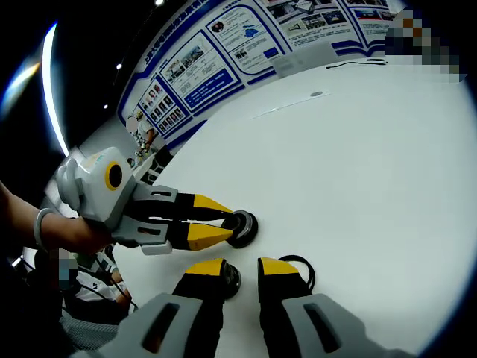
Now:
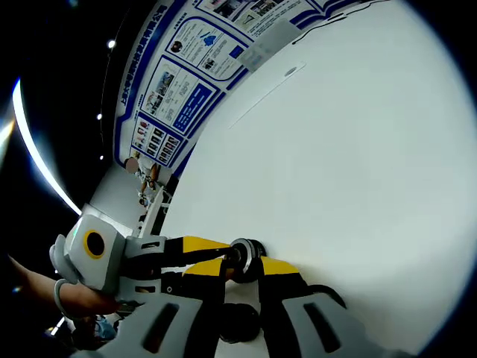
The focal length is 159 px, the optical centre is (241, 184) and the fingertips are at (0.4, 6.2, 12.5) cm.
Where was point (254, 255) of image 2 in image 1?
[250, 227]
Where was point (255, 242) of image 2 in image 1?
[253, 217]
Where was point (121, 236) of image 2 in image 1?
[133, 179]
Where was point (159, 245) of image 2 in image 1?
[171, 196]
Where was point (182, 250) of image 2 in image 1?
[193, 204]
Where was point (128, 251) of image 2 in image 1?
[136, 194]
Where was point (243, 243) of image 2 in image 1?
[244, 214]
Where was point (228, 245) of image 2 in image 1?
[231, 212]
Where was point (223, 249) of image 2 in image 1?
[227, 213]
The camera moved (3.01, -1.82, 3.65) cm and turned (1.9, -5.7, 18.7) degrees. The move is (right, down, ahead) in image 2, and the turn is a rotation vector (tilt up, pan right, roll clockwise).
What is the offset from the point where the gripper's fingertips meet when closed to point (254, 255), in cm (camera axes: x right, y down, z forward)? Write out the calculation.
Same point in image 1: (250, 227)
Lens distortion: too large to triangulate
Depth ≈ 12.6 cm
Right of the camera ≈ 1.1 cm
Down from the camera ≈ 6.1 cm
From the fingertips = (right, down, depth) − fingertips = (1.1, 6.1, 12.6) − (0.4, 6.2, 12.5) = (0.7, -0.1, 0.1) cm
Between the fingers? yes
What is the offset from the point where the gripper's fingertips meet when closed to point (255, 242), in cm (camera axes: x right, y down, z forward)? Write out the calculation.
Same point in image 1: (253, 217)
Lens distortion: too large to triangulate
Depth ≈ 14.0 cm
Right of the camera ≈ 1.3 cm
Down from the camera ≈ 5.4 cm
From the fingertips = (right, down, depth) − fingertips = (1.3, 5.4, 14.0) − (0.4, 6.2, 12.5) = (0.9, -0.8, 1.5) cm
Between the fingers? maybe
